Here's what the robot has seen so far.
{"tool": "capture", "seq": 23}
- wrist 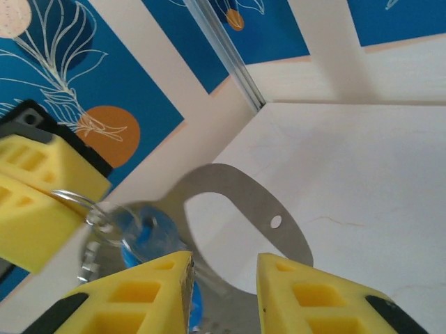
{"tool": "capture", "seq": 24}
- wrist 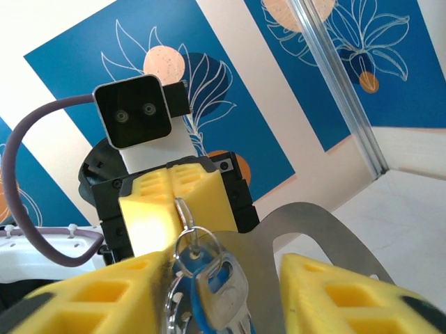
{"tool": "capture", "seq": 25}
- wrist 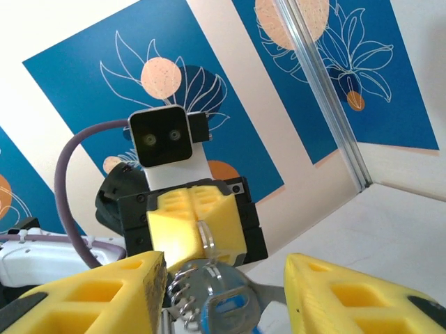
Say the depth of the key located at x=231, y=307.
The depth of the key located at x=231, y=307 is 11.2 cm.

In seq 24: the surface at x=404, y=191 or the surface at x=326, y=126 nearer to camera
Comparing how far the surface at x=404, y=191 and the surface at x=326, y=126 are from the camera, the nearer is the surface at x=404, y=191.

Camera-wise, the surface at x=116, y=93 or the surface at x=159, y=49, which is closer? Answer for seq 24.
Of the surface at x=116, y=93 and the surface at x=159, y=49, the one in front from the camera's view is the surface at x=116, y=93.

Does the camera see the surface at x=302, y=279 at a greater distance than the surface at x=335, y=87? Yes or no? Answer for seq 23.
no

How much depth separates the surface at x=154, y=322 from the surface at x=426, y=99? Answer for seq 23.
Relative to the camera, the surface at x=426, y=99 is deeper than the surface at x=154, y=322 by 46.5 cm.

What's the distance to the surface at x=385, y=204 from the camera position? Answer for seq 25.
The range from the camera to the surface at x=385, y=204 is 71.6 cm.

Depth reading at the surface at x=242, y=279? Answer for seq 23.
By my estimate, the surface at x=242, y=279 is 47.2 cm from the camera.

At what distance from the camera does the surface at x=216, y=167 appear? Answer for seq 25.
Measured from the camera, the surface at x=216, y=167 is 76.6 cm away.

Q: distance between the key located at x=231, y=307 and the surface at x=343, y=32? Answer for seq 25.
The vector from the key located at x=231, y=307 to the surface at x=343, y=32 has a length of 69.9 cm.

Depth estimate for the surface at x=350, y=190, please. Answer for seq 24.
Along the camera's viewing axis, the surface at x=350, y=190 is 83.7 cm out.

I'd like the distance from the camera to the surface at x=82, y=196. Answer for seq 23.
Along the camera's viewing axis, the surface at x=82, y=196 is 10.6 cm out.

